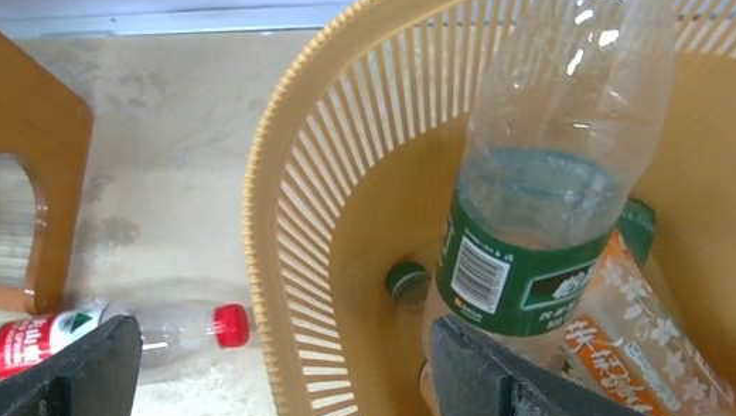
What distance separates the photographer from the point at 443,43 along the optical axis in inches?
8.55

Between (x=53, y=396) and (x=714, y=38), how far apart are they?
0.908 feet

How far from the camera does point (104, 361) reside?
0.112 m

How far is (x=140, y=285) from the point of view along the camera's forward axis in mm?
488

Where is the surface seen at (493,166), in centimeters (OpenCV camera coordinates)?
(4.5, -1.5, 23.4)

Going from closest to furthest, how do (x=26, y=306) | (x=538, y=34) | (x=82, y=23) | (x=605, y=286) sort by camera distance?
1. (x=538, y=34)
2. (x=605, y=286)
3. (x=26, y=306)
4. (x=82, y=23)

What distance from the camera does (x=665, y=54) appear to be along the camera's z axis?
0.676ft

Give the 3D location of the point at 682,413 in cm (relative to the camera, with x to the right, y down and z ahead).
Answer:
(14.9, 9.9, 30.3)

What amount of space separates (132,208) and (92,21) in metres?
0.191

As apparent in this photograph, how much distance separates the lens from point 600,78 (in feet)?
0.670

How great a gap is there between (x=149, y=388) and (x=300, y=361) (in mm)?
337

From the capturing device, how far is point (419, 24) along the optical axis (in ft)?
0.679

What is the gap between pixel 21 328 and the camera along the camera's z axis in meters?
0.428

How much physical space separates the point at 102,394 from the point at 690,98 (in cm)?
29.3

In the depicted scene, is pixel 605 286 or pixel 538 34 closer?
pixel 538 34

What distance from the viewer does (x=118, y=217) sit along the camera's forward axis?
1.659 ft

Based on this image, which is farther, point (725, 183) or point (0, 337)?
point (0, 337)

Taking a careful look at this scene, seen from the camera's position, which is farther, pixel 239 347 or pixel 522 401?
pixel 239 347

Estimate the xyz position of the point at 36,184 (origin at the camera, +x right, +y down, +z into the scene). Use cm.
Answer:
(-26.3, -2.0, 45.8)

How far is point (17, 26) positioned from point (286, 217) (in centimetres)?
52.1

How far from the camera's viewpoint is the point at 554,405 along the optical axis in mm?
91

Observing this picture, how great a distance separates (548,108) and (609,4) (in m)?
0.034

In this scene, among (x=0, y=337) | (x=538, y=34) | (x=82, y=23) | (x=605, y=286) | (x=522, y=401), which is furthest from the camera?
(x=82, y=23)
